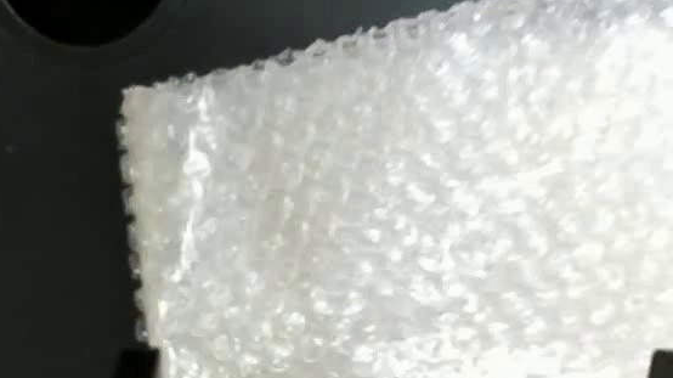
<question>distance camera the bubble wrap at <519, 244>
(Unit: millimetres)</question>
<answer>345</answer>
<question>From this vantage point, how far off is point <536, 246>, in millimetres?</question>
<answer>345</answer>
<question>How far is point <640, 328> away from the bubble wrap at <519, 244>, in millimetres?</question>
<answer>55</answer>
<question>At what distance from the camera does point <119, 216> appear, in millimetres?</question>
<answer>357</answer>
<question>Compute the norm of the vector from point <33, 75> to point <119, 216>. (Unit: millimetres)</question>
<answer>65</answer>
<question>I'm checking: point <640, 328> further than 620 millimetres from the camera?</question>
<answer>no</answer>
